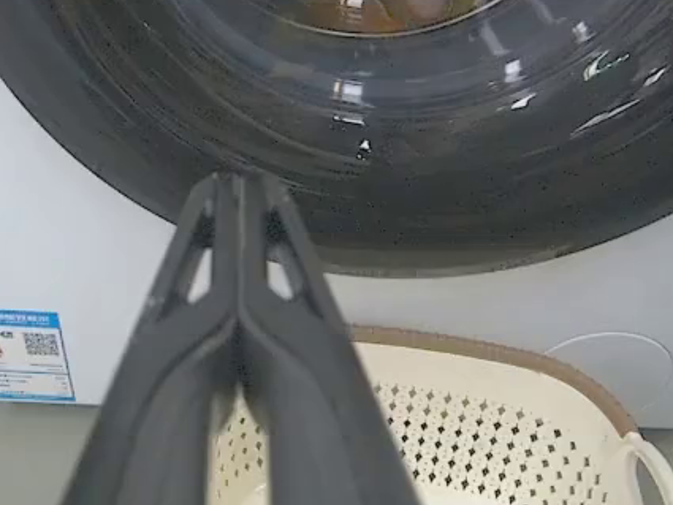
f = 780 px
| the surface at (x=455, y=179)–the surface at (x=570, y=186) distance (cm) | 6.6 |
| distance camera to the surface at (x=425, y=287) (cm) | 57.5 |
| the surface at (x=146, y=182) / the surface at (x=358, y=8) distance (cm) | 16.8 |
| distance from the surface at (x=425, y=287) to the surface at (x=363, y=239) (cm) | 10.4 |
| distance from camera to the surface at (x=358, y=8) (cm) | 46.6 |
